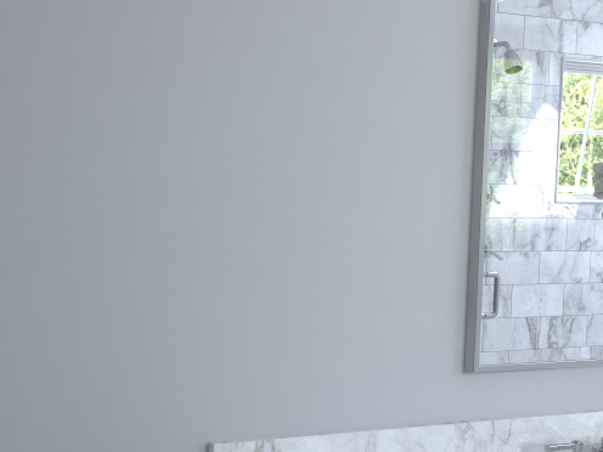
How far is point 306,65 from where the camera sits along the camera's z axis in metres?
2.20

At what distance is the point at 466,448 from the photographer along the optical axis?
2.42 m

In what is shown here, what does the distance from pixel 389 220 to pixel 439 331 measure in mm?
280

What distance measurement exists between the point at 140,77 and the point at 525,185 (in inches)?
36.3

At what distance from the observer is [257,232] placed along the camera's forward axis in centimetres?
217

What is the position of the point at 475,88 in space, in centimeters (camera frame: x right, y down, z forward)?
(38, -30, 240)

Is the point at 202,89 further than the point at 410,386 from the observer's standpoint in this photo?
No

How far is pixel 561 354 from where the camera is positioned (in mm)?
2521

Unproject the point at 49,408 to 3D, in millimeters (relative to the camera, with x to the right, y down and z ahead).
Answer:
(-473, 343, 1990)

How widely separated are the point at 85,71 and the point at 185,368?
61 cm

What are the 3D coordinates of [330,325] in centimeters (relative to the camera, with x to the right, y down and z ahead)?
(6, 21, 226)

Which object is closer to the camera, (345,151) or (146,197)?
(146,197)

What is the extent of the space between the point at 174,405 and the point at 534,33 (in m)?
1.14

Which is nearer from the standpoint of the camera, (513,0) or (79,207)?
(79,207)

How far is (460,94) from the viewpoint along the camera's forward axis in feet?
7.80

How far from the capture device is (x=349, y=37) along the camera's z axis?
224 centimetres

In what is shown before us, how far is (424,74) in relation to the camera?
233 cm

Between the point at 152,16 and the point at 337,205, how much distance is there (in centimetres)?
55

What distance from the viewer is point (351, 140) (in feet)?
7.42

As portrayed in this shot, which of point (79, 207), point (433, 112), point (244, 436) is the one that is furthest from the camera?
point (433, 112)

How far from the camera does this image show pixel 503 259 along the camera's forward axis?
2.43m

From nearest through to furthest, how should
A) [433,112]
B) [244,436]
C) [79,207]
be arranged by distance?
[79,207] < [244,436] < [433,112]

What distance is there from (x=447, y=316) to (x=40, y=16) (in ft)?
3.57
